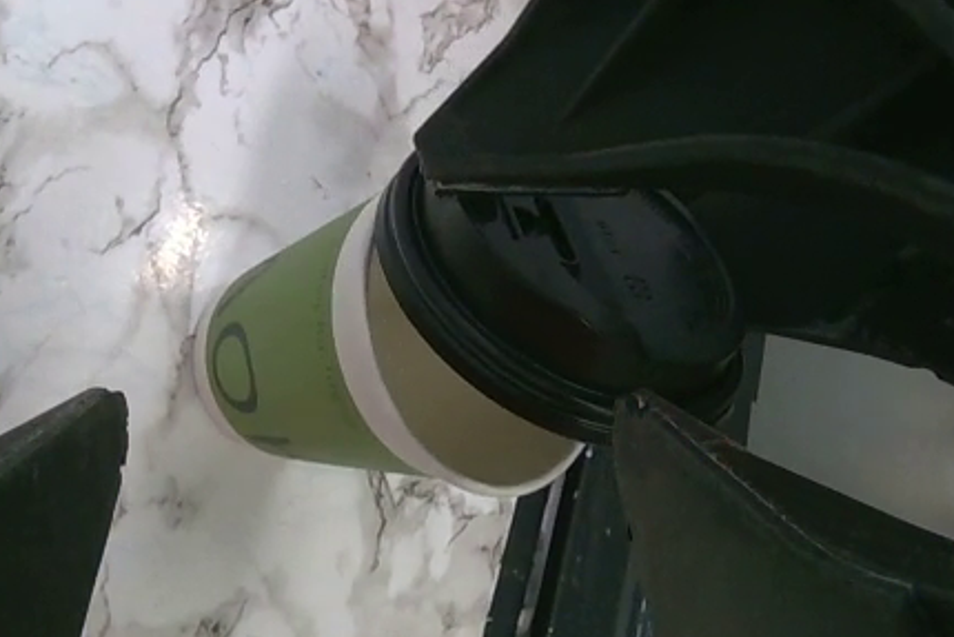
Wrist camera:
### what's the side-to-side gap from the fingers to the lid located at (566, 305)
0.038 m to the right

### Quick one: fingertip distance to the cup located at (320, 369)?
0.058 m

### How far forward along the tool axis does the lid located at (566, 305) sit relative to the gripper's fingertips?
0.027 m

